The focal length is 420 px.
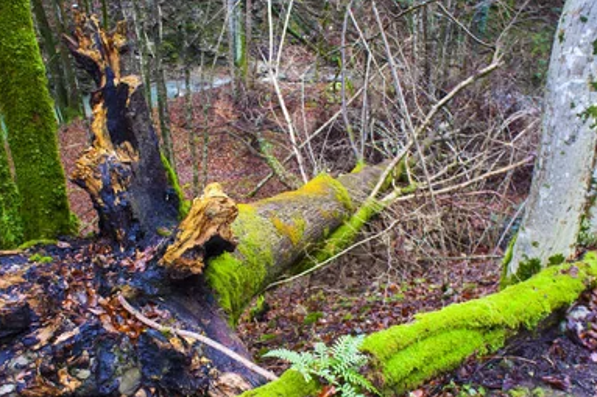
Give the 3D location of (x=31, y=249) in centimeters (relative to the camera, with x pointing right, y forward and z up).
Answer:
(-254, 386, -49)

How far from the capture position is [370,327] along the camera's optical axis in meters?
5.08

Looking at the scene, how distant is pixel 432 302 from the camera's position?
5.47 meters

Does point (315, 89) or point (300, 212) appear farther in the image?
point (315, 89)

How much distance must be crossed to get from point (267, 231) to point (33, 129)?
264 cm

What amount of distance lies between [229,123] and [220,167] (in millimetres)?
1566

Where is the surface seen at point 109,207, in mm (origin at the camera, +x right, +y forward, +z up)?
(-1810, 3962, -97)

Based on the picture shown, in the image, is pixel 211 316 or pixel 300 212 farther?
pixel 300 212

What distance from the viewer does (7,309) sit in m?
2.96

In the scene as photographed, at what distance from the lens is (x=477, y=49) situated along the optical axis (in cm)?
1181

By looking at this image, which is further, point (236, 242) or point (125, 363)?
point (236, 242)

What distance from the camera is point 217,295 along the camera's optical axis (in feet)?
12.9

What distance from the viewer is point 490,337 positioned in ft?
11.8

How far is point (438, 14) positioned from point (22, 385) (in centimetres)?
938

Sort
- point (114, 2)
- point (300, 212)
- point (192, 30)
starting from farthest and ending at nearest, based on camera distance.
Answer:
point (192, 30), point (114, 2), point (300, 212)

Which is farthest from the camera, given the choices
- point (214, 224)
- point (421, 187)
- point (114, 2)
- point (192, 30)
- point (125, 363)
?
point (192, 30)

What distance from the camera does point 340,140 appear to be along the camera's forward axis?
9927 millimetres

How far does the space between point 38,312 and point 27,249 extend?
0.97 metres

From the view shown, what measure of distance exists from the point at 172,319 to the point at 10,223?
240 cm

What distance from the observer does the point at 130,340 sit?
3078 mm

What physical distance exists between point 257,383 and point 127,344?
1.04 meters

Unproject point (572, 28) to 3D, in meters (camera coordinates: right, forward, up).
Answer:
(2.37, 3.98, 1.45)

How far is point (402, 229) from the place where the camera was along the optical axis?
6752 millimetres
